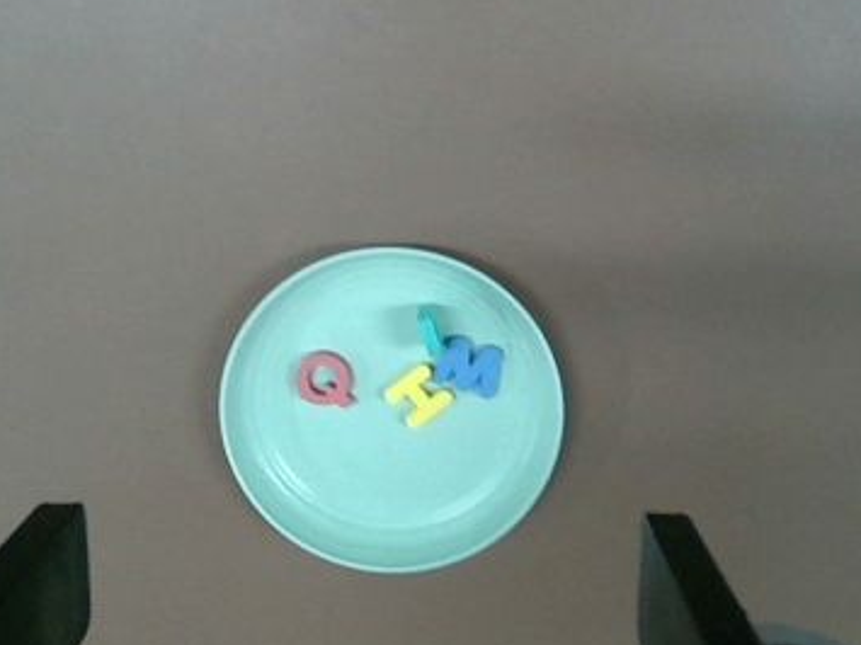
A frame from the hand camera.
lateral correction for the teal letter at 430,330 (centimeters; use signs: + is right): 1.3
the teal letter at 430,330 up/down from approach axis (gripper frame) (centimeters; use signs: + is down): 4.0
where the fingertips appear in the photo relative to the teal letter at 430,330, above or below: below
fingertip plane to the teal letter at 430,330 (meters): 0.361
